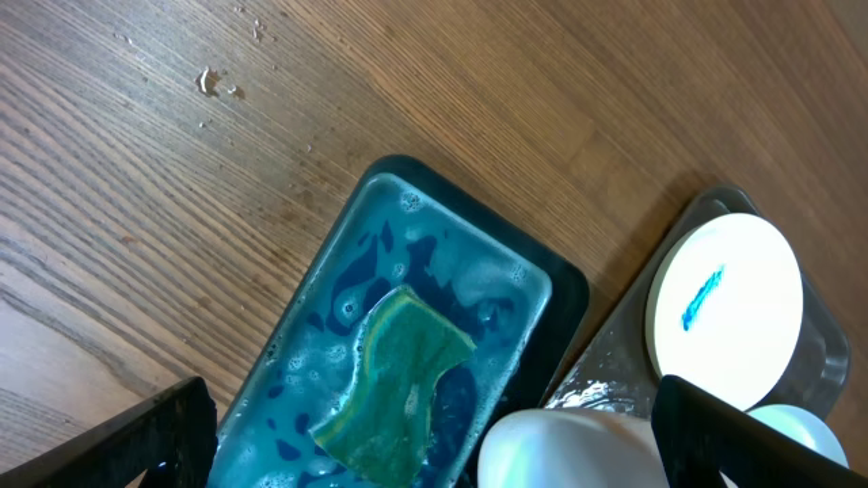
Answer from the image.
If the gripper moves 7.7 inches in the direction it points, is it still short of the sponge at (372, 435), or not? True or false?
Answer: False.
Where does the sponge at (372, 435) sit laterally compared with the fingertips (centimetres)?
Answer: 4.3 centimetres to the left.
